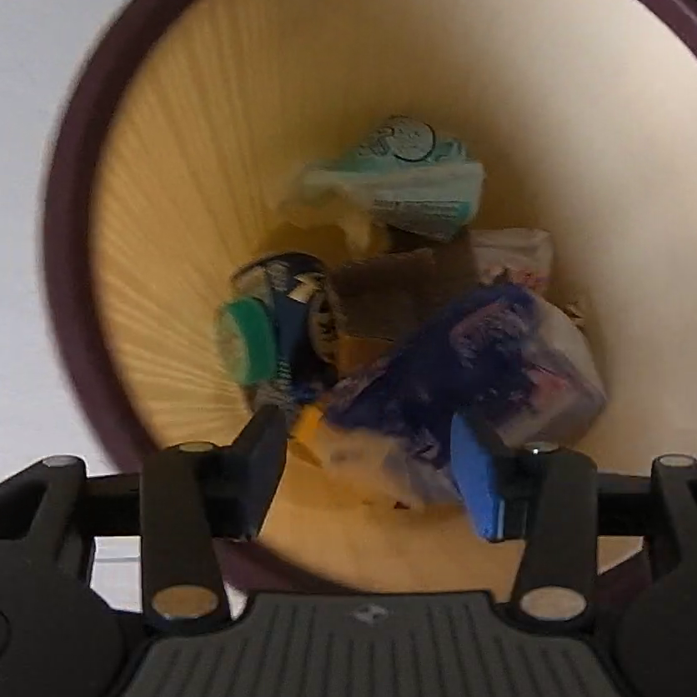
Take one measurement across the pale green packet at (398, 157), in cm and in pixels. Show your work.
Actual size ≈ 5.9 cm
Endpoints: (379, 222), (411, 117)
Apparent size = √((411 - 379)² + (222 - 117)²) = 110 px
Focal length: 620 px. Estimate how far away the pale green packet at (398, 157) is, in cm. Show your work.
Depth = focal length × actual size / apparent size = 620 × 5.9 / 110 = 33.3 cm
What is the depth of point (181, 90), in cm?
20.0
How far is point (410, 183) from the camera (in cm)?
31.3
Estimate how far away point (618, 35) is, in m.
0.230
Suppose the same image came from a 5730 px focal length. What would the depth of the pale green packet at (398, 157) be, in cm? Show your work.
Depth = focal length × actual size / apparent size = 5730 × 5.9 / 110 = 307.3 cm
